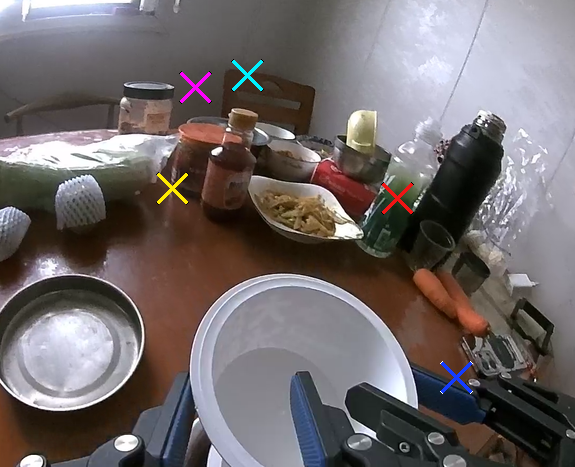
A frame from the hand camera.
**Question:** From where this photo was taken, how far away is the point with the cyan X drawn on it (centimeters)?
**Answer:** 121.0 cm

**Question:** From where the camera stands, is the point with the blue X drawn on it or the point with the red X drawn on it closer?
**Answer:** The point with the blue X drawn on it

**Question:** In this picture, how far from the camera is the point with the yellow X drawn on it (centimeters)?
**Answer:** 48.3 cm

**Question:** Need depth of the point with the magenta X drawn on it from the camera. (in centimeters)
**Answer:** 130.2 cm

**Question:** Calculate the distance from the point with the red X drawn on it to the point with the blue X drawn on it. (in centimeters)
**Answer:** 25.9 cm

